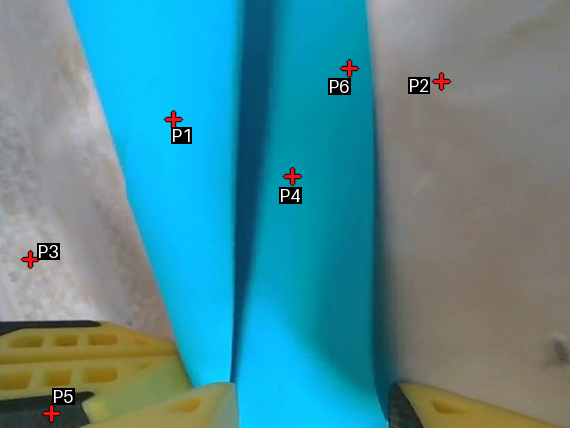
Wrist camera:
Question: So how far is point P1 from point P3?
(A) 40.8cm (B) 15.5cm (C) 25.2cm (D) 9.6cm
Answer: (C) 25.2cm

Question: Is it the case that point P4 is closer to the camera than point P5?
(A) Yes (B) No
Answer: (A) Yes

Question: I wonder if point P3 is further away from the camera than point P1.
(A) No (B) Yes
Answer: (B) Yes

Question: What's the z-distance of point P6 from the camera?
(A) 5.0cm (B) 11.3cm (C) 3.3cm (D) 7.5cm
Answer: (D) 7.5cm

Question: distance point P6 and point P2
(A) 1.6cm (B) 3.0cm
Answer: (A) 1.6cm

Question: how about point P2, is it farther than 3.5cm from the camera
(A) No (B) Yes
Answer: (B) Yes

